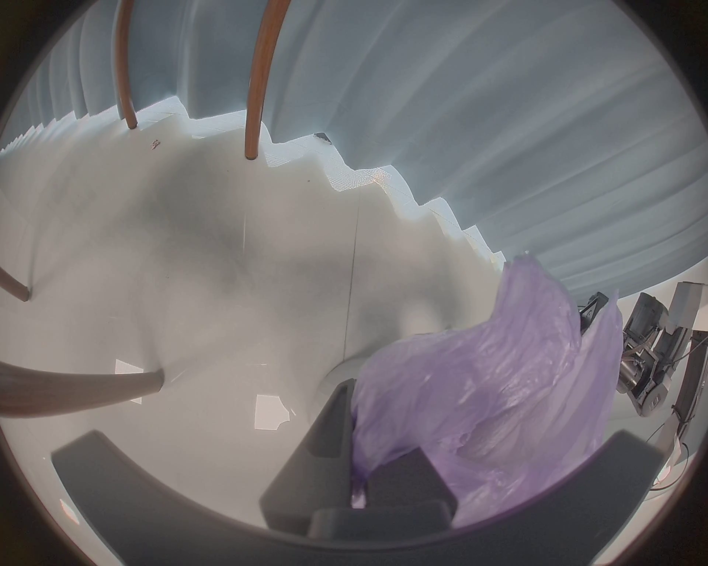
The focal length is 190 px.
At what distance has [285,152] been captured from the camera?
36.4 cm

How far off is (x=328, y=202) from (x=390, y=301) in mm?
240

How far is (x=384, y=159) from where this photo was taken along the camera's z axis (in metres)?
0.408

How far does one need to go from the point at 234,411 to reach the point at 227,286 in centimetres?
17.6

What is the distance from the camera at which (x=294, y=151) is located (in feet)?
1.228

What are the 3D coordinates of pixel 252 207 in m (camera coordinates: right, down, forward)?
(-0.178, -0.136, 0.299)

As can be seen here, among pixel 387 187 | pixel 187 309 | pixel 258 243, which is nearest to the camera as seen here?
pixel 187 309

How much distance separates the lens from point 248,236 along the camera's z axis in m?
0.283

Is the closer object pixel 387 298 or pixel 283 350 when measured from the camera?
pixel 283 350

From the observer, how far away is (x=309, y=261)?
12.59 inches

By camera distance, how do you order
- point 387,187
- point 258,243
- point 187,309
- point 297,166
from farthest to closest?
point 387,187 > point 297,166 > point 258,243 > point 187,309

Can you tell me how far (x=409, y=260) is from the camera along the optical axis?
1.427ft

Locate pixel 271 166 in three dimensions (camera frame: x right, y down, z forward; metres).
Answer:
(-0.170, -0.244, 0.339)

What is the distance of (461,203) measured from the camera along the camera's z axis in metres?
0.525

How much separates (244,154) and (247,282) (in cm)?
28.5

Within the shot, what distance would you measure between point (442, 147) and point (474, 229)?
397 millimetres

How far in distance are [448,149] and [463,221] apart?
26.5 cm

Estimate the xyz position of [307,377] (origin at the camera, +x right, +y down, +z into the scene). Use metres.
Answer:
(-0.069, 0.139, 0.263)

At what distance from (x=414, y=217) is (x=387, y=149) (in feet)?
0.650

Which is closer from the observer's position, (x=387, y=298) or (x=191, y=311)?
(x=191, y=311)

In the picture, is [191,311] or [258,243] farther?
[258,243]

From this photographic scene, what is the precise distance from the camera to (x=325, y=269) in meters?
0.331

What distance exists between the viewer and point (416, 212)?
51.1 cm
